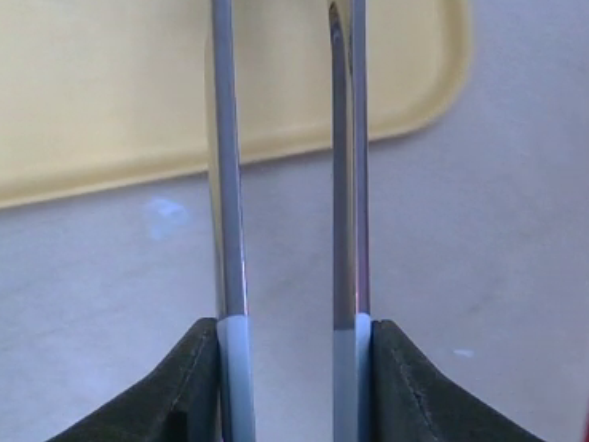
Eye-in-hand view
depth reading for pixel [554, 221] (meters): 0.295
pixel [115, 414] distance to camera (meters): 0.092
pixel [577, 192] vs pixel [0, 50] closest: pixel [0, 50]
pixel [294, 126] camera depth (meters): 0.270
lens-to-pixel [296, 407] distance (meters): 0.285
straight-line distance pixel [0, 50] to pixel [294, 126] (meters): 0.109
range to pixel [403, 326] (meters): 0.289
